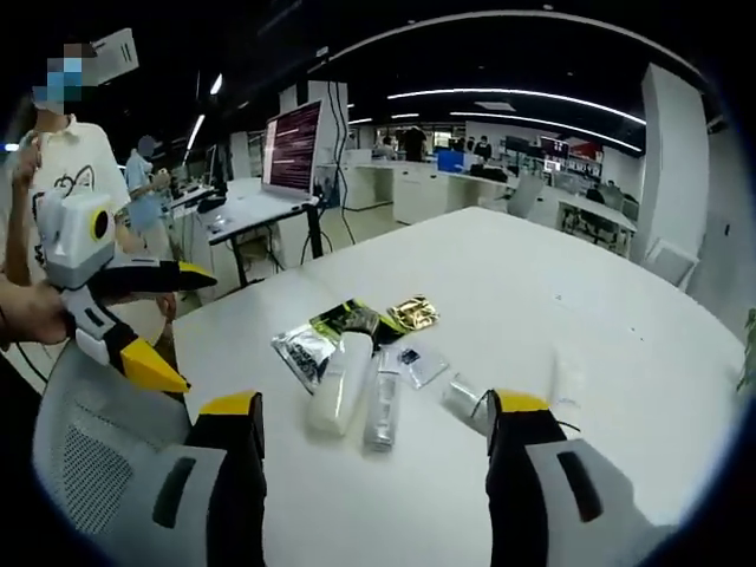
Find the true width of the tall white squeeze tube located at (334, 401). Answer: About 1.6 inches, judging by the image.
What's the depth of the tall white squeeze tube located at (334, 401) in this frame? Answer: About 8.5 inches.
